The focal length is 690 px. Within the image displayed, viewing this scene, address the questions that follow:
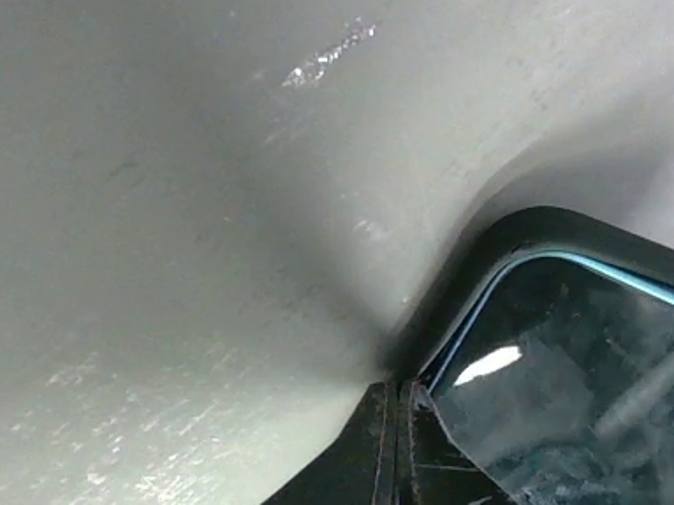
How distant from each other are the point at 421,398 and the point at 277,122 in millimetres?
63

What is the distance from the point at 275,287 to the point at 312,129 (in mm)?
30

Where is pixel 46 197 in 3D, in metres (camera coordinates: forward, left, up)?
(0.087, 0.035, 0.006)

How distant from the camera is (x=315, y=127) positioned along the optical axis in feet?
0.321

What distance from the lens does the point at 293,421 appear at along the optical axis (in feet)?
0.486

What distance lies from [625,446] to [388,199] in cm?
9.3

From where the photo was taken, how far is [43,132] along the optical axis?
81 millimetres

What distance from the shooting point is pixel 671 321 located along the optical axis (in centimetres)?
13.7

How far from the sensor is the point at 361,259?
122mm

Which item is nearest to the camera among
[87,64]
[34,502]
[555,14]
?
[87,64]

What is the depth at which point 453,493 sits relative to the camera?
0.083 meters

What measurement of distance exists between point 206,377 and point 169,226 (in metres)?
0.037

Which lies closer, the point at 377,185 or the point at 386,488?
the point at 386,488

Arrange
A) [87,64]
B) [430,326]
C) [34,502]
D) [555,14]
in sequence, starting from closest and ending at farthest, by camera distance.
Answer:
[87,64] → [555,14] → [34,502] → [430,326]

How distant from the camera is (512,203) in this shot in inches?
5.20

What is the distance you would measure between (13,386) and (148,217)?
0.035 meters

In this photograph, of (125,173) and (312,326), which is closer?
(125,173)

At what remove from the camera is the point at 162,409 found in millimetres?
124

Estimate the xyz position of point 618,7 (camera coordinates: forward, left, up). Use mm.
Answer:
(109, -45, 39)

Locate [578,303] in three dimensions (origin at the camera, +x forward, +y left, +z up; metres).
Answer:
(0.136, -0.049, -0.010)

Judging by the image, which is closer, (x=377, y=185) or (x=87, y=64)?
(x=87, y=64)

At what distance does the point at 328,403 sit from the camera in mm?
150
